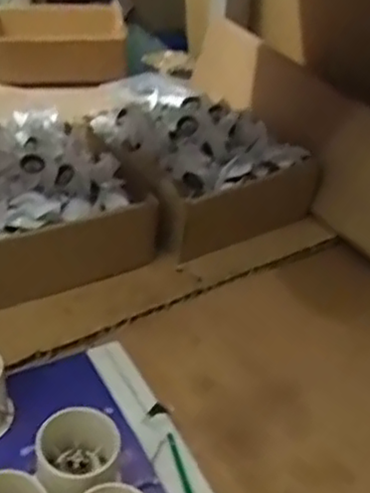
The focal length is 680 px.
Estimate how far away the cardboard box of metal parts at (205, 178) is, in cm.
72.1
